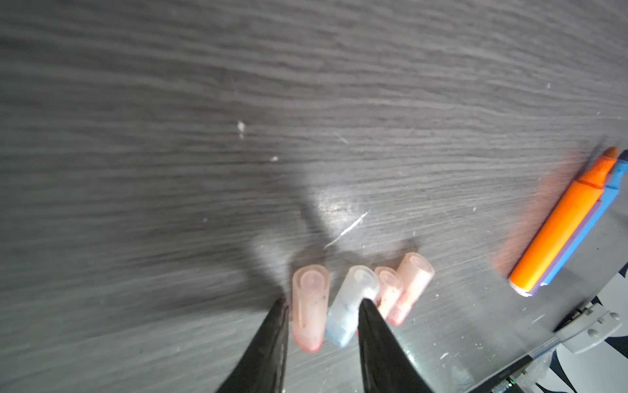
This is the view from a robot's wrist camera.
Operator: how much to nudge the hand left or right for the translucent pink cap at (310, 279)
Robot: Left 4 mm.
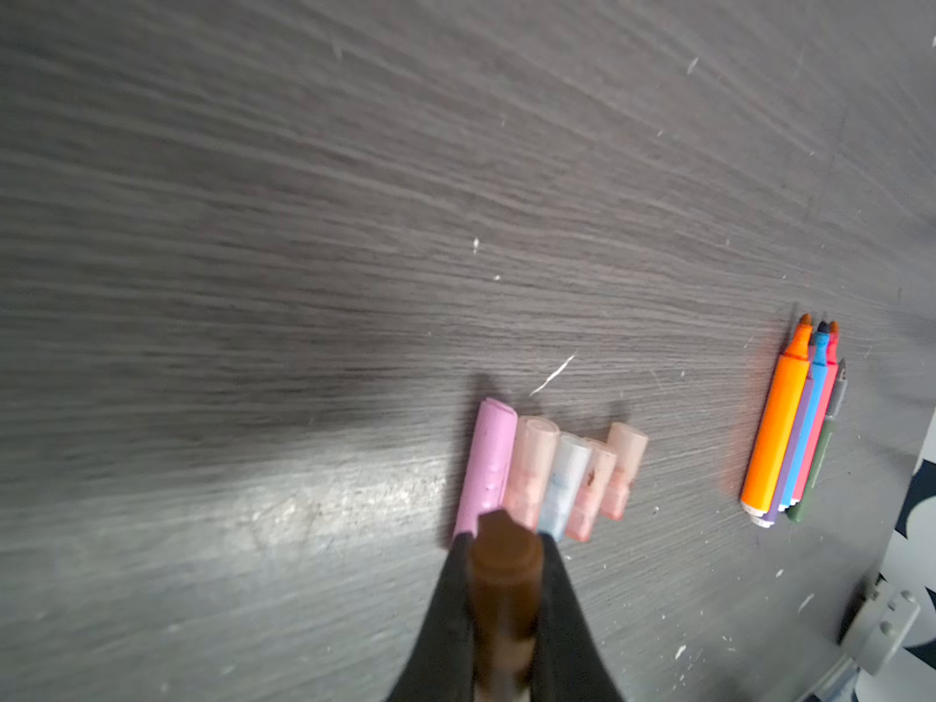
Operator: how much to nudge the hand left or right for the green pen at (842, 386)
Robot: Right 256 mm.
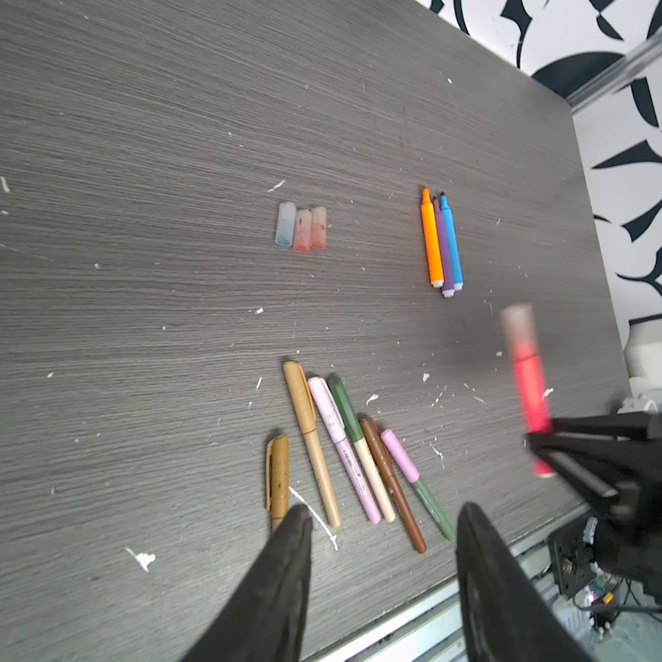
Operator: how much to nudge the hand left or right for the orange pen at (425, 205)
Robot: Right 60 mm.
